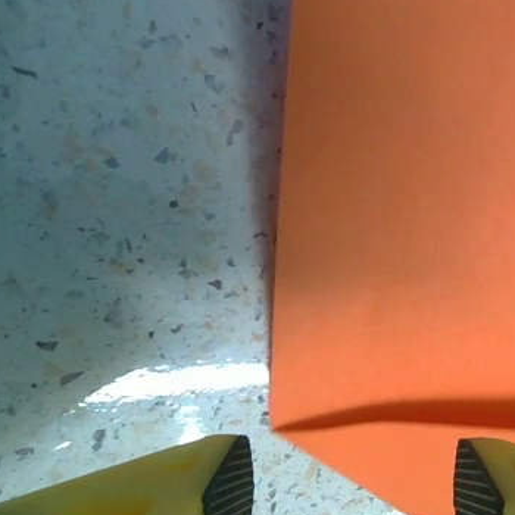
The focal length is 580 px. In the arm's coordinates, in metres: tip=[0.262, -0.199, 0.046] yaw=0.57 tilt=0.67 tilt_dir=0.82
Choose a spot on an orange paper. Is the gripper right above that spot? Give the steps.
Orange paper: pixel (498, 143)
Spot straight below the gripper: (247, 370)
Offset right in the image: about 0.049 m
Offset up in the image: about 0.046 m
Image right, in the arm's axes = (cos(yaw), sin(yaw)) = (cos(0.57), sin(0.57)) = (0.842, 0.540)
Image up, in the arm's axes = (-sin(yaw), cos(yaw)) = (-0.540, 0.842)
Move = offset right * image right + offset up * image up = 0.049 * (0.842, 0.540) + 0.046 * (-0.540, 0.842) = (0.016, 0.065) m
New position = tip + move = (0.262, -0.199) + (0.016, 0.065) = (0.278, -0.134) m
Length of the move = sqrt(0.016^2 + 0.065^2) = 0.067 m
Lined up (within 0.02 m)? 0.067 >= 0.02, so no
